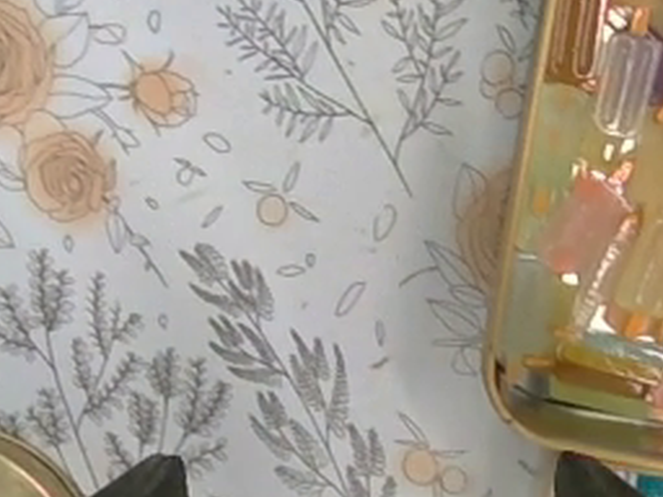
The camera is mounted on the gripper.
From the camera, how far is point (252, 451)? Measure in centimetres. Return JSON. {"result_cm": 31}
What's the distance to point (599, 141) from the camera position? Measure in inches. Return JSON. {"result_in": 11}
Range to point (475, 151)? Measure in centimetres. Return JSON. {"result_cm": 29}
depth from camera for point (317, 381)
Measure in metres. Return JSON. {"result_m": 0.31}
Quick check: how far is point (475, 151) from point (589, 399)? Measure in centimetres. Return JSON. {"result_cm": 8}
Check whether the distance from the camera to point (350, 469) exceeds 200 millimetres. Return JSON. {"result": true}
